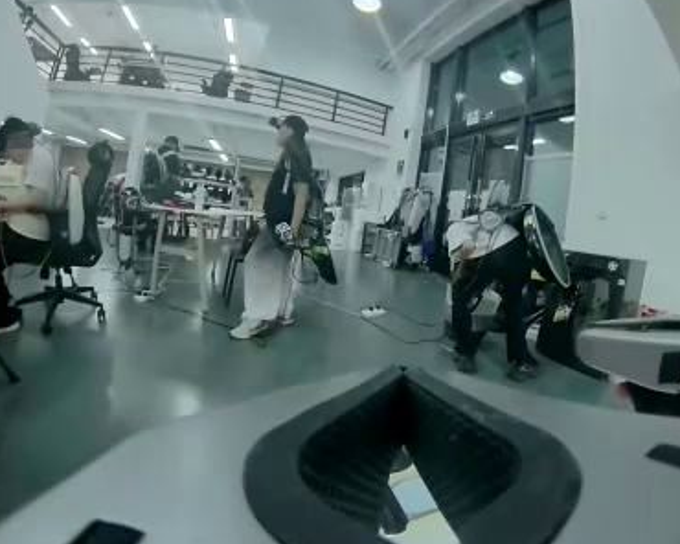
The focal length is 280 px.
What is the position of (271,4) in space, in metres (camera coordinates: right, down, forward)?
(-1.673, -5.251, 4.136)

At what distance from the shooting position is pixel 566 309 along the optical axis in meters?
1.579

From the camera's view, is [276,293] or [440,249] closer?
[276,293]

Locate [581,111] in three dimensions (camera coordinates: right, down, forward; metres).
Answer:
(2.383, -1.590, 1.827)

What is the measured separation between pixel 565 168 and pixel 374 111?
4.505m

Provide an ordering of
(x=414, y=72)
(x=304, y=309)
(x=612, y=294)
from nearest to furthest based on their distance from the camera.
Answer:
1. (x=612, y=294)
2. (x=304, y=309)
3. (x=414, y=72)

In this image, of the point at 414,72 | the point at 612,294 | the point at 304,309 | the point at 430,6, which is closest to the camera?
the point at 612,294

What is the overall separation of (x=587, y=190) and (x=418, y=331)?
211.8 centimetres

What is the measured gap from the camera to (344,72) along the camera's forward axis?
207.90 inches

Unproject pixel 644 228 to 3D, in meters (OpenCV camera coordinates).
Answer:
(2.486, -0.277, 1.441)

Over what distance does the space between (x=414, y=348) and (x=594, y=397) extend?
4.007ft

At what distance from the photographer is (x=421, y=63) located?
4.509m

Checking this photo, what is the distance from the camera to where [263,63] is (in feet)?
16.104

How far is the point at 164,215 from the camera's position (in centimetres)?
195.0

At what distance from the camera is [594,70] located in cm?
158.9

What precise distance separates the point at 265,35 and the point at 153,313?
5990 millimetres

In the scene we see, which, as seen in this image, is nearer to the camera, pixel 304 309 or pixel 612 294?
pixel 612 294

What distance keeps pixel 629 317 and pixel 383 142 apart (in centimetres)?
556.7

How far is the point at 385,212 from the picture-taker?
18.948ft

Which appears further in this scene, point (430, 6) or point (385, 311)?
point (430, 6)

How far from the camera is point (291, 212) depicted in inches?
69.29

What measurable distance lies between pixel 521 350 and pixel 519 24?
4.688 meters

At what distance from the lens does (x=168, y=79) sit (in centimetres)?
457.6
